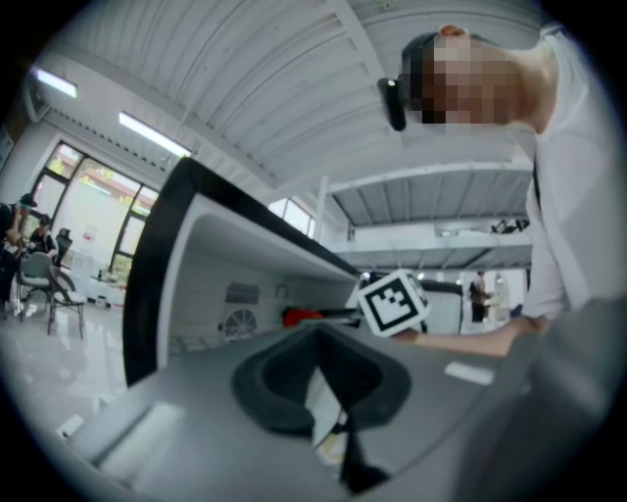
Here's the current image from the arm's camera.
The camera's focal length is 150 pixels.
What distance is the spot at pixel (250, 184) from the camera at?
A. 2.5 m B. 1.5 m C. 0.9 m
A. 2.5 m
the depth at the spot at pixel (277, 128)?
A. 0.7 m B. 1.4 m C. 0.4 m
B. 1.4 m
Roughly how much farther back than the spot at pixel (285, 334) is the spot at pixel (297, 163)?
A. 1.2 m B. 1.9 m
B. 1.9 m
How far does the camera sit from the spot at pixel (232, 273)?
A. 0.6 m B. 0.3 m C. 0.9 m D. 0.4 m
B. 0.3 m
